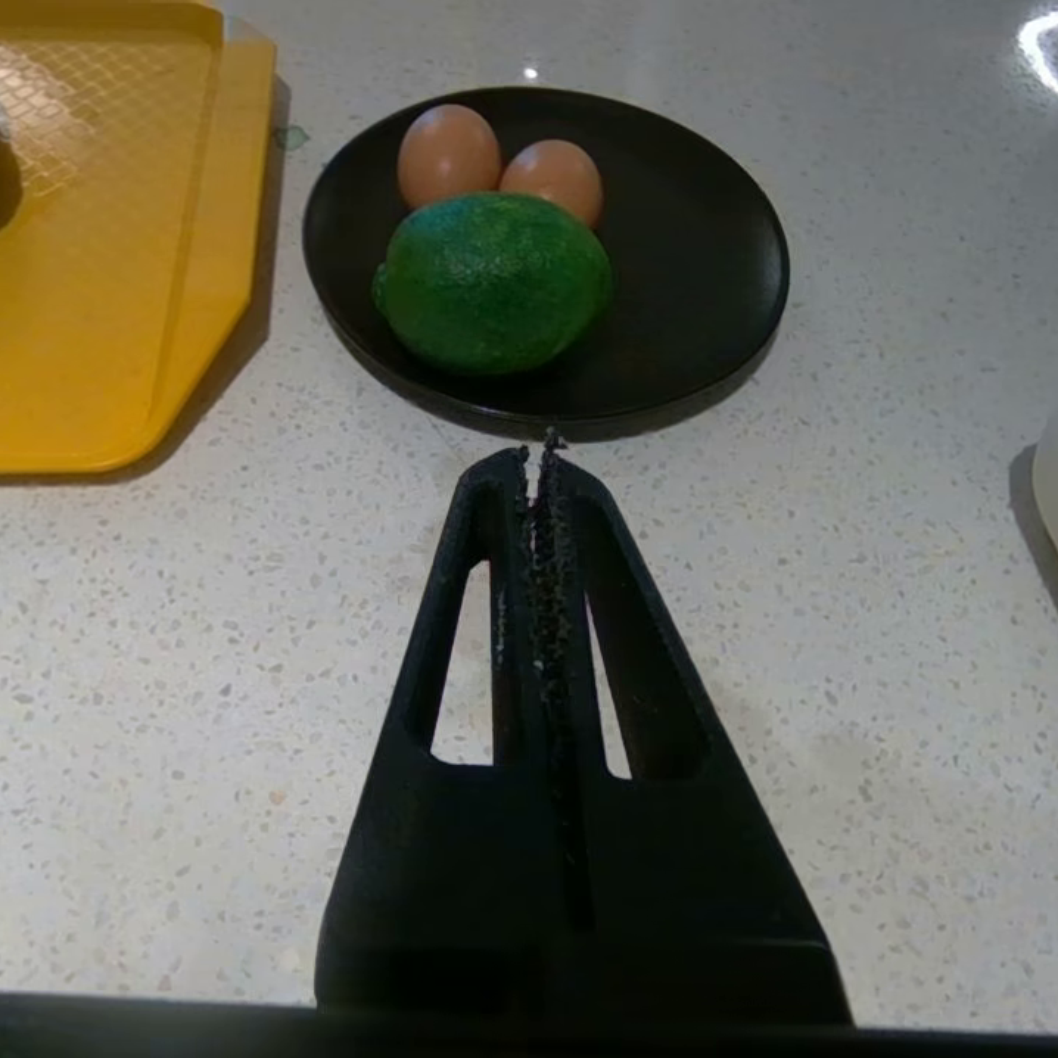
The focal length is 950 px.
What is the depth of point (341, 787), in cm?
28.7
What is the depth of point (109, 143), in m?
0.439
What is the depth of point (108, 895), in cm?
26.7
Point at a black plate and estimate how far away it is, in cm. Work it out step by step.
Location: (691, 233)
Endpoints: (303, 244), (787, 279)
Size in the image = sqrt((787 - 303)^2 + (279 - 244)^2) = 485 px
Real size: about 19.8 cm
Depth = focal length * real size / size in the image = 950 * 19.8 / 485 = 38.8 cm
